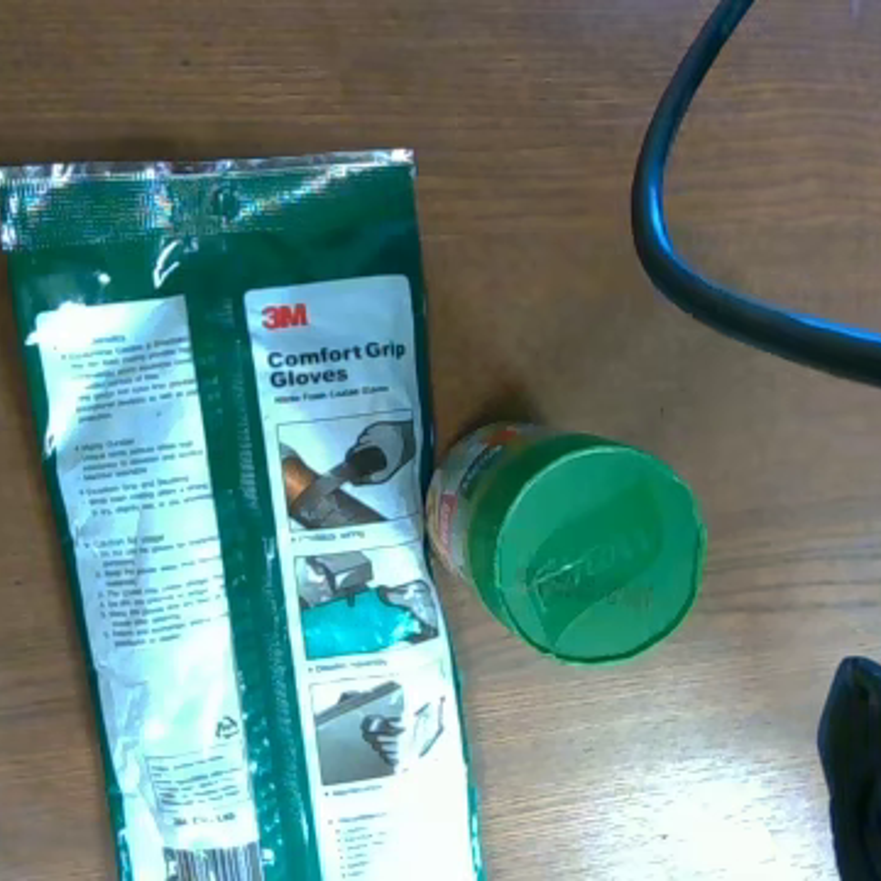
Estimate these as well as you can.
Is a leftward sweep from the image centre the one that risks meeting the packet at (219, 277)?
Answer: Yes.
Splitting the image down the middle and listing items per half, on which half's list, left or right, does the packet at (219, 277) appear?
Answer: Left.
